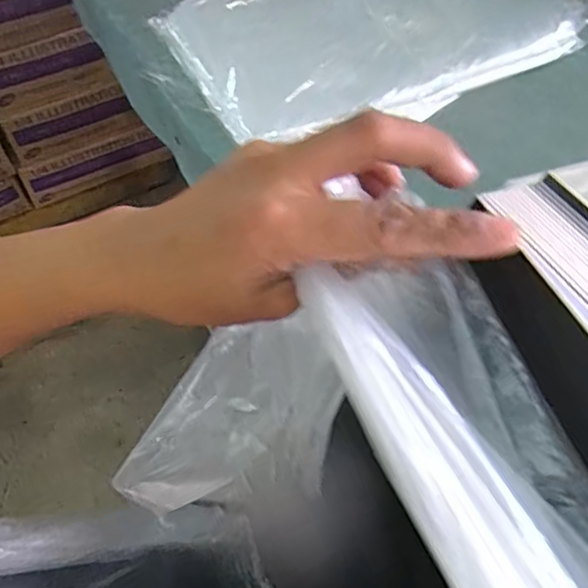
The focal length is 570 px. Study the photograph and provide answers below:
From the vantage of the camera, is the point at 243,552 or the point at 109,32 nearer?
the point at 243,552

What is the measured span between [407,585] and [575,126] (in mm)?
394

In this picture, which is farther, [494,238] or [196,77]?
[196,77]

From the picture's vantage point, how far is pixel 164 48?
1.715 ft

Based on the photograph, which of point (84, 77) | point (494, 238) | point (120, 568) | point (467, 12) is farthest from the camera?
point (84, 77)

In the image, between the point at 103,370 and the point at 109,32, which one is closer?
the point at 109,32

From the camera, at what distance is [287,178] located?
0.19m

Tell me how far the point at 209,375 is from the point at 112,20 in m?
0.43

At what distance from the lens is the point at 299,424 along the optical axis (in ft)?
1.08

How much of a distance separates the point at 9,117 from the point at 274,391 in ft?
3.82

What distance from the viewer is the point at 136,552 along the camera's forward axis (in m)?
0.33

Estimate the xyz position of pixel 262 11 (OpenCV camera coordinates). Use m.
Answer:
(-0.031, -0.279, 0.549)

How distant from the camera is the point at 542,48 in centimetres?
52.6

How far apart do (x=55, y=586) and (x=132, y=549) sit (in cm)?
6.6

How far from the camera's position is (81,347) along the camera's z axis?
4.319ft

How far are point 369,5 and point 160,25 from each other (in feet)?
0.66

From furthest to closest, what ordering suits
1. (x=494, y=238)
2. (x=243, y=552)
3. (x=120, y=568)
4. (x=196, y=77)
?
1. (x=196, y=77)
2. (x=243, y=552)
3. (x=120, y=568)
4. (x=494, y=238)

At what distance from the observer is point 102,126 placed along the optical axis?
130.4 centimetres

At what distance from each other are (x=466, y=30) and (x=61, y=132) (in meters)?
1.04

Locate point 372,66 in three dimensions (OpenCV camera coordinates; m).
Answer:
(0.068, -0.199, 0.496)

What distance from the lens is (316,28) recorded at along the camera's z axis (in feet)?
1.70

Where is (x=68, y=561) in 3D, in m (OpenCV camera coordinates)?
(-0.110, 0.130, 0.281)

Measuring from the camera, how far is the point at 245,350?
35.3cm
